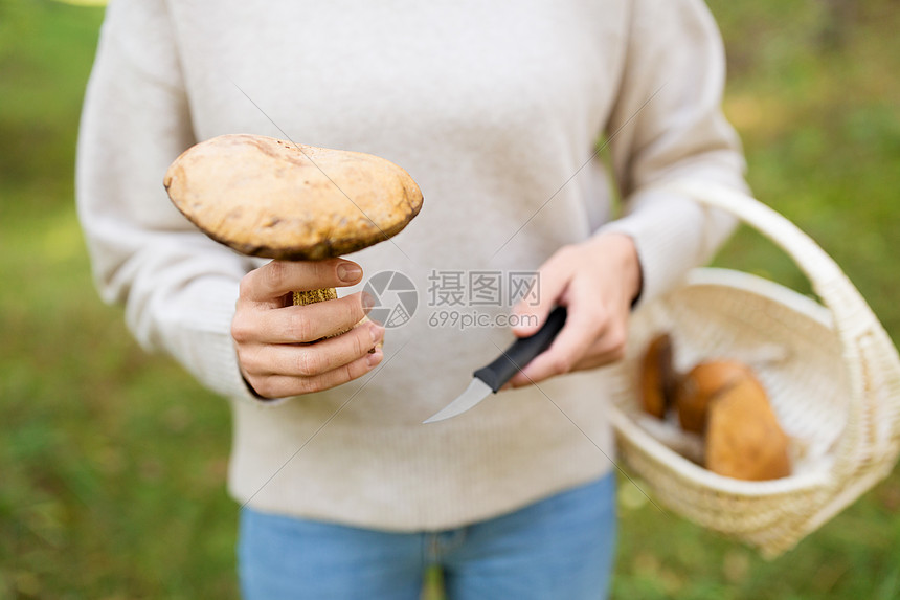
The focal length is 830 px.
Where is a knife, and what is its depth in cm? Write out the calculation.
Location: (503, 367)
Edges: (423, 422), (565, 315)
Size in pixels = sqrt((565 - 423)^2 + (422 - 315)^2) = 178 px
Real size ≈ 11.4 cm
Depth = focal length * real size / size in pixels = 830 * 11.4 / 178 = 53.2 cm
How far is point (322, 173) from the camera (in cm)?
41.1
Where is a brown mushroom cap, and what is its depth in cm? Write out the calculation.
Location: (290, 197)
Edges: (164, 182), (418, 209)
Size in pixels = sqrt((418 - 164)^2 + (209 - 182)^2) = 255 px
Real size ≈ 12.3 cm
Depth = focal length * real size / size in pixels = 830 * 12.3 / 255 = 40.0 cm
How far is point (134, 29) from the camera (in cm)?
58.8
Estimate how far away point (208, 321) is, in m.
0.570
